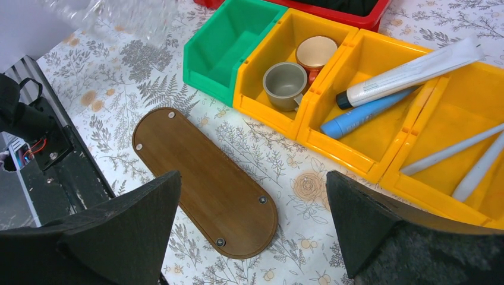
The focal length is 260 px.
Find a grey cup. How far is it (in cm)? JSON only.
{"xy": [286, 77], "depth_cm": 40.4}
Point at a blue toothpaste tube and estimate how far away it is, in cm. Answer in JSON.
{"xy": [347, 122], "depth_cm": 35.7}
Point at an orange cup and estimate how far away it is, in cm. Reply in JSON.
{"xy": [315, 50], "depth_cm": 39.0}
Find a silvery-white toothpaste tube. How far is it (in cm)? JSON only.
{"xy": [456, 56], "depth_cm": 28.6}
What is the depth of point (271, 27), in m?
0.403
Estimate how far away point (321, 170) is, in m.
0.371
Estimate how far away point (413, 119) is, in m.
0.291
